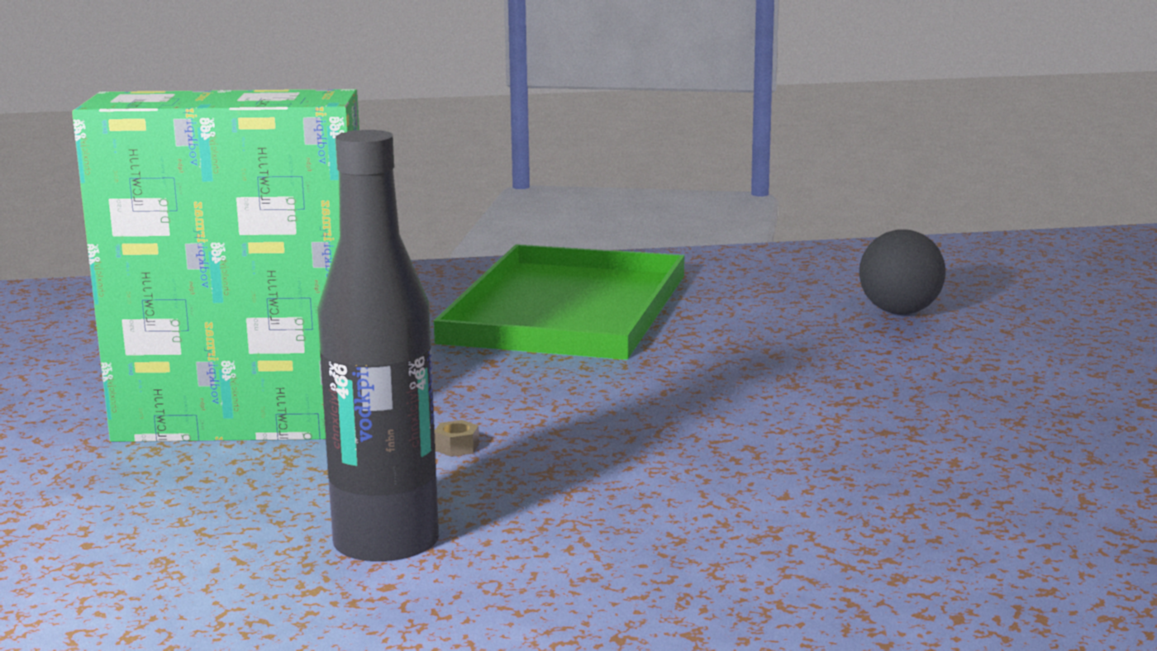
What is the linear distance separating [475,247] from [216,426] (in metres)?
1.25

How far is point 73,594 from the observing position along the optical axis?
86.1 cm

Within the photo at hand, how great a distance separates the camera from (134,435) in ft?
3.45

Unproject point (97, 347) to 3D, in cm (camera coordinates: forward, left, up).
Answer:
(122.7, 36.3, -1.7)

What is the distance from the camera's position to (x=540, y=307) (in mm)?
1295

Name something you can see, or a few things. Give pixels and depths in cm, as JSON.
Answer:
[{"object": "box", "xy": [211, 257], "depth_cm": 101.3}, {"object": "nut", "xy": [456, 438], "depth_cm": 102.3}]

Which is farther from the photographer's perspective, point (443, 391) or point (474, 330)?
point (474, 330)

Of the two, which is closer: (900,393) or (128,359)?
(128,359)

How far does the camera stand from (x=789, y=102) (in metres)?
5.54

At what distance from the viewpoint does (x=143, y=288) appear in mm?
1020

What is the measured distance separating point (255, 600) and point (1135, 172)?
412.3 cm

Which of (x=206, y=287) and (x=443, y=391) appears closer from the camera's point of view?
(x=206, y=287)

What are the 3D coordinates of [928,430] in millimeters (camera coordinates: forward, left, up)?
(1058, -227, -68)

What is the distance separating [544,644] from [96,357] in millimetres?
542

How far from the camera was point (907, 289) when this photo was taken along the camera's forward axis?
124.3 cm

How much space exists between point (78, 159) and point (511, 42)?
1571mm

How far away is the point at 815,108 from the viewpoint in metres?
5.43

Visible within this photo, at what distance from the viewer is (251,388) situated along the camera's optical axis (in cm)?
104.2
